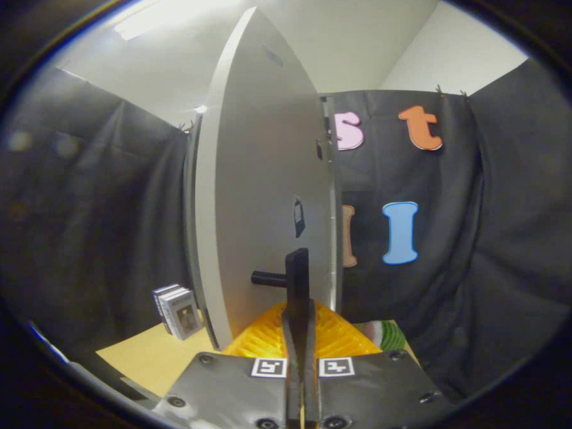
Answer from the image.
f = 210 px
**Is the surface at x=137, y=279 at less than 50 in from the camera?**
yes

**Is the surface at x=139, y=152 at less than 50 in from the camera?**
yes

**Is the surface at x=432, y=130 at less than 60 in from the camera?**
yes

**Is the surface at x=125, y=239 at less than 14 in from the camera?**
no

**Is the surface at x=140, y=218 at less than 70 in from the camera?**
yes

**Is the surface at x=177, y=234 at less than 18 in from the camera?**
no

**Taking depth into account, what's the distance between the surface at x=137, y=279 and the surface at x=139, y=152? I need it in inches.**
29.1 in

